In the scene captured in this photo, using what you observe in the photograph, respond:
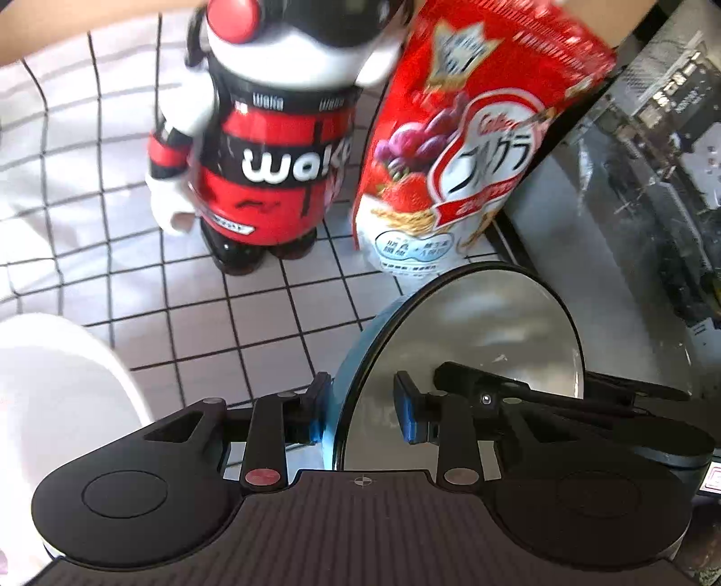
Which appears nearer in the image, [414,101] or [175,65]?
[414,101]

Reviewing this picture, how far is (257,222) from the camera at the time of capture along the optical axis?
0.589 feet

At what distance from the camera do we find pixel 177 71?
0.588 ft

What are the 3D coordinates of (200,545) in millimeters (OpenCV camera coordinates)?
(-26, 40, 39)

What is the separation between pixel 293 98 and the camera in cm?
12.3

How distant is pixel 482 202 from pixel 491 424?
190 mm

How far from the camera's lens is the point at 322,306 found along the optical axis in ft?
0.862

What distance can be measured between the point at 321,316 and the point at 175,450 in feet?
0.650

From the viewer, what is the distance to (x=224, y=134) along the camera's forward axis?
0.436 ft

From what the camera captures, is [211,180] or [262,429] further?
[211,180]

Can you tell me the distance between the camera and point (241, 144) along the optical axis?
0.137 meters

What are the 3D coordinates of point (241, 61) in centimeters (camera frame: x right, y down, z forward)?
(-4.7, -9.2, 10.2)

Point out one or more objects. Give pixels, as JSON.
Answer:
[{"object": "white bowl", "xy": [54, 383]}]

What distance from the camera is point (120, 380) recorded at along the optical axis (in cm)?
12.6

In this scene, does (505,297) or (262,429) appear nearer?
(262,429)

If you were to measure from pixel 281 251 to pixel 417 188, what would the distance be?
12.6 centimetres

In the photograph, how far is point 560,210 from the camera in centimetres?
27.7

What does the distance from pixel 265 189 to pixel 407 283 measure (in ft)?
0.561
